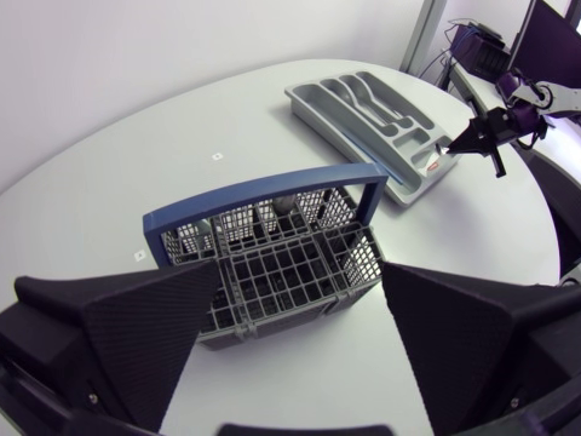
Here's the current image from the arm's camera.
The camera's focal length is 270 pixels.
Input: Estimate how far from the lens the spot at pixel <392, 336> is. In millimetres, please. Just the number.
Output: 350
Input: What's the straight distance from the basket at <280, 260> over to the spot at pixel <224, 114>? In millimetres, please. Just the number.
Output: 428
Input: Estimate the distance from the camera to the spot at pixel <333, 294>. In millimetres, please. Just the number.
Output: 255
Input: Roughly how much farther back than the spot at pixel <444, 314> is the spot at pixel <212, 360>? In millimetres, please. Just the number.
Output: 251
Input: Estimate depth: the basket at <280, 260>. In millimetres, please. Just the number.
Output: 278
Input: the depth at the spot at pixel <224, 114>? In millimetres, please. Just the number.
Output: 575
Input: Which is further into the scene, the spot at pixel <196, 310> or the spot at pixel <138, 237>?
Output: spot at pixel <138, 237>
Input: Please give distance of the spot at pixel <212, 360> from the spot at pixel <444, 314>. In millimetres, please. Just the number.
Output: 330
